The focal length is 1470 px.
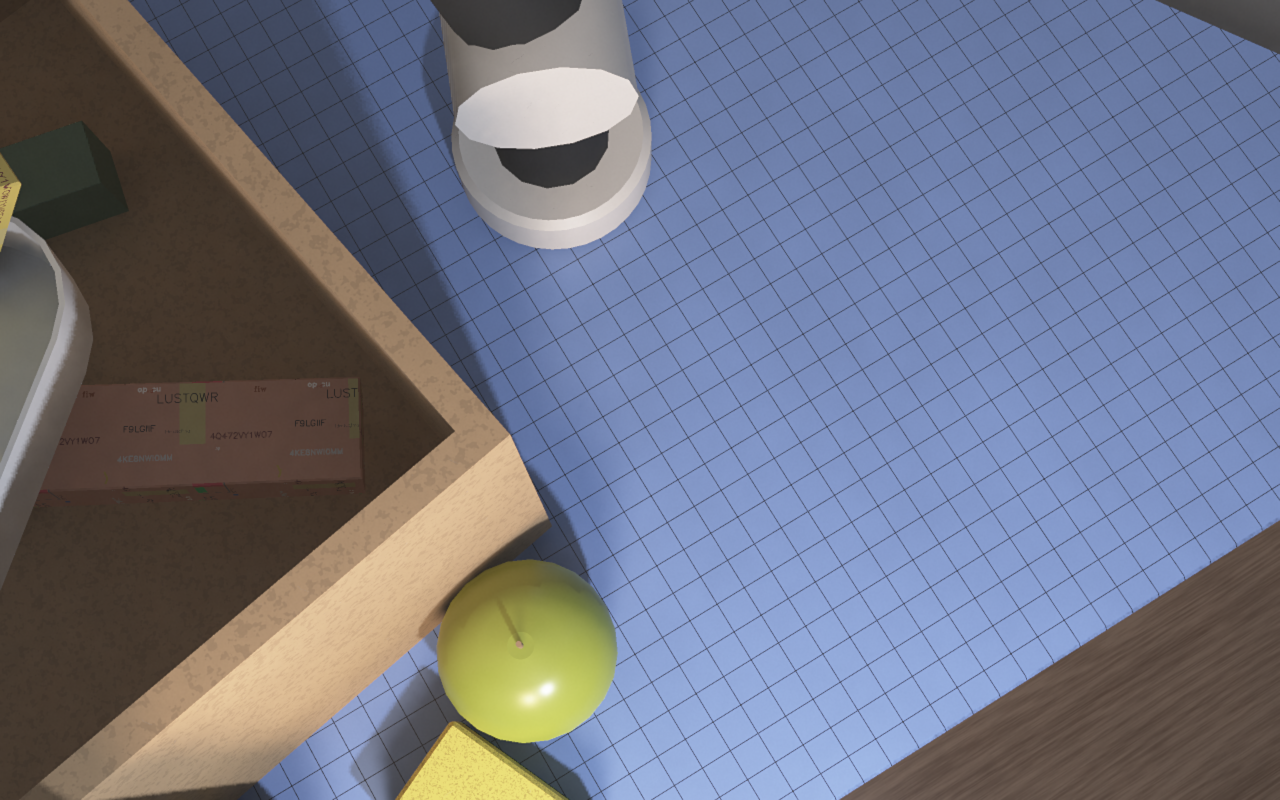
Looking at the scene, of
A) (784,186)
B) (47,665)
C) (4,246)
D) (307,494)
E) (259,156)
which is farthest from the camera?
(784,186)

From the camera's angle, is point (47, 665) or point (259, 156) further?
point (47, 665)

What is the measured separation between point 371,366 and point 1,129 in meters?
0.23

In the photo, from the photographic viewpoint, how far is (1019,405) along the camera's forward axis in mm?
713

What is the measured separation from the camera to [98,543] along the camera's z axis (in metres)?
0.70

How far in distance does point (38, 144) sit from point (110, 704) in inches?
10.53

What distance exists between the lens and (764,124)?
0.75m

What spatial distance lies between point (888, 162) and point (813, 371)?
11.6 centimetres

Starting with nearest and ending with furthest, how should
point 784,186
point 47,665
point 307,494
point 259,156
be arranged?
point 259,156, point 307,494, point 47,665, point 784,186

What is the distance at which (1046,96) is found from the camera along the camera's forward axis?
74.9cm

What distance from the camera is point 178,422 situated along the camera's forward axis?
60.7cm

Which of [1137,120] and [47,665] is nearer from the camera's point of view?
[47,665]

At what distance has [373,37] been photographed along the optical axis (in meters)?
0.76

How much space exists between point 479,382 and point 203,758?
23.8 centimetres

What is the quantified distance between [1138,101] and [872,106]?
136mm

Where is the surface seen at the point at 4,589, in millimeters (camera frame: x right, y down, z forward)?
(-300, 90, 693)

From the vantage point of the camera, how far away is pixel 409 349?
0.49 metres

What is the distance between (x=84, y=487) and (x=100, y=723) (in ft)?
0.47

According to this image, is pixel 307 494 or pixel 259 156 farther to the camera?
pixel 307 494

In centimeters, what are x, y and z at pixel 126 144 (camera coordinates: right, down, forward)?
(-26.0, -12.9, 74.2)

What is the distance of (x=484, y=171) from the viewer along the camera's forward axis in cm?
70.4

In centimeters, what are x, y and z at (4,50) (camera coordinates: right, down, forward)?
(-32.7, -18.0, 75.4)

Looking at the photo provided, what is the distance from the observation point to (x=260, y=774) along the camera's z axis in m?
0.67
